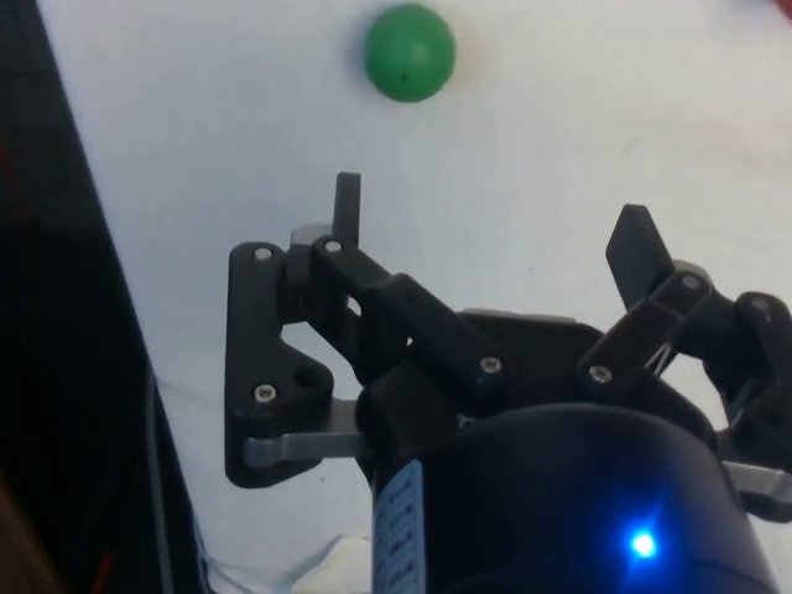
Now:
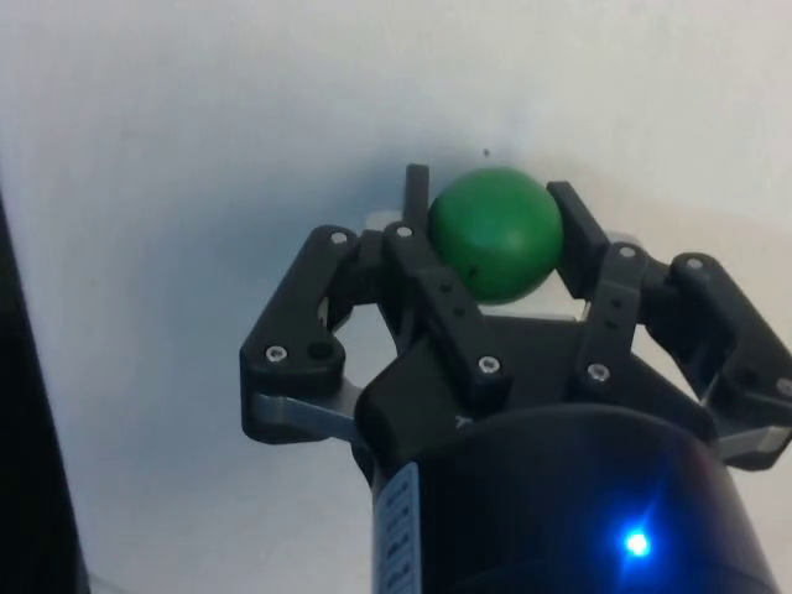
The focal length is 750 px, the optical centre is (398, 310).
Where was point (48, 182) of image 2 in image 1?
[92, 70]
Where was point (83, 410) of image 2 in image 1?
[140, 253]
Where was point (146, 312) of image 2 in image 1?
[174, 169]
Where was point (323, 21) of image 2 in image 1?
out of view
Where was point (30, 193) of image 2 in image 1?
[80, 80]
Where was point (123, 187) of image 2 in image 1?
[144, 69]
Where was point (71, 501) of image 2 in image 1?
[141, 331]
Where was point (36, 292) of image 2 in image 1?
[94, 159]
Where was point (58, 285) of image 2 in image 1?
[109, 152]
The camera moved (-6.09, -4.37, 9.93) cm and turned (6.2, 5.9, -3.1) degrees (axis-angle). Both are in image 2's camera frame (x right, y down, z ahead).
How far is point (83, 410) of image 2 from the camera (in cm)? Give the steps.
In image 1: (140, 253)
Lens distortion: small
Corrected for the turn = (140, 253) rotated by (-6.2, -5.9, 3.1) degrees = (53, 317)
Parallax in y = 317 - 410 = -93 px
Pixels from centre = 317 - 310 = 7 px
Depth = (focal length × move down - pixels from centre × move ahead) / parallax = (750 × (-4.37) - 7 × 9.93) / (-93) = (-3277.5 - 69.51) / (-93) = -3347.01 / (-93) = 36.0 cm
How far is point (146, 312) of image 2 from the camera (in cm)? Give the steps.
In image 1: (174, 169)
Lens distortion: small
Corrected for the turn = (174, 169) rotated by (-6.2, -5.9, 3.1) degrees = (97, 234)
Parallax in y = 234 - 312 = -78 px
Pixels from centre = 234 - 310 = -76 px
Depth = (focal length × move down - pixels from centre × move ahead) / parallax = (750 × (-4.37) - (-76) × 9.93) / (-78) = (-3277.5 - (-754.68)) / (-78) = -2522.82 / (-78) = 32.3 cm
